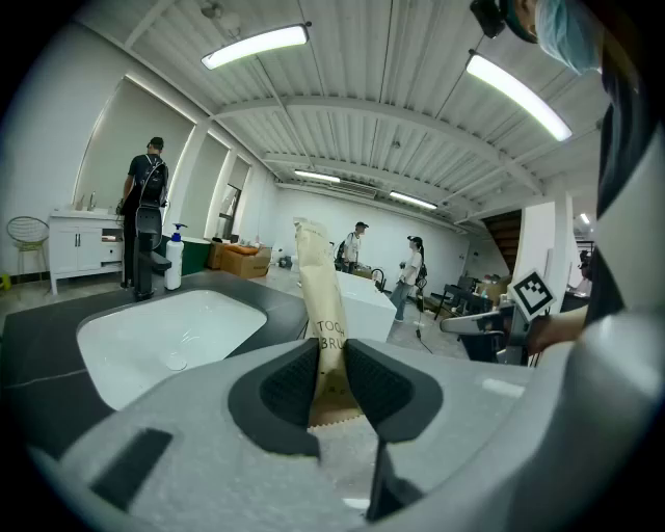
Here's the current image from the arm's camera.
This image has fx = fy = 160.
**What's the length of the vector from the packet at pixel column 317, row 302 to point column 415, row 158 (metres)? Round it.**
Going straight from the packet at pixel column 317, row 302 to point column 415, row 158 covers 3.5 meters.

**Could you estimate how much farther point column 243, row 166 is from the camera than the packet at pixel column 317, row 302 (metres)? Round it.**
The difference in camera distance, point column 243, row 166 minus the packet at pixel column 317, row 302, is 3.4 meters.

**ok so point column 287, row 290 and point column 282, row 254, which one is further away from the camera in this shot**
Between point column 282, row 254 and point column 287, row 290, the one that lies farther from the camera is point column 282, row 254.

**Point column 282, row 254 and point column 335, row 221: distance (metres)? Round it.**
In the real scene, point column 282, row 254 and point column 335, row 221 are separated by 2.0 meters, point to point.

